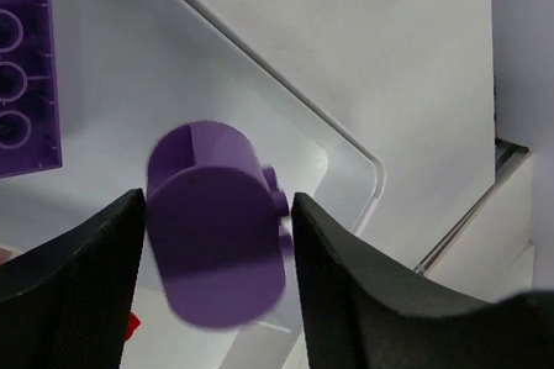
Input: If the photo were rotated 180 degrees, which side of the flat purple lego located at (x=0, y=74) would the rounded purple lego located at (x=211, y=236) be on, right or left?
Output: left
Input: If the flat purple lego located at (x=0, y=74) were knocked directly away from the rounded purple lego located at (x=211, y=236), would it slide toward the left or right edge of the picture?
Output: left
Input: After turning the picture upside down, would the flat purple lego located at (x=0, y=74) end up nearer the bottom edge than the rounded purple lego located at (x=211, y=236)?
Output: yes
